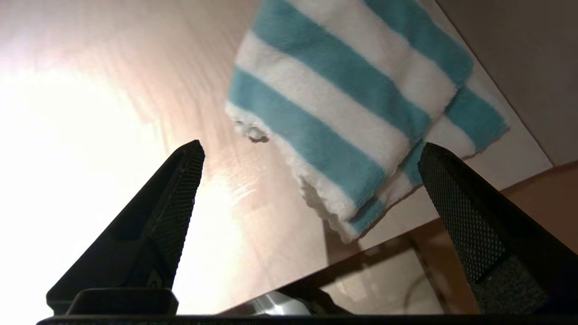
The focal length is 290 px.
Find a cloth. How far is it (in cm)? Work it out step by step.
Location: (343, 112)
Endpoints: (286, 161), (435, 17)
Apparent size = √((435 − 286)² + (161 − 17)²) = 207 px
Physical size ≈ 15.9 cm
Distance from the camera = focal length × physical size / apparent size = 290 × 15.9 / 207 = 22.3 cm
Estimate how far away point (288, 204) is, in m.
0.262
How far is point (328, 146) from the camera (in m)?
0.207
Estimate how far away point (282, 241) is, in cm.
25.7
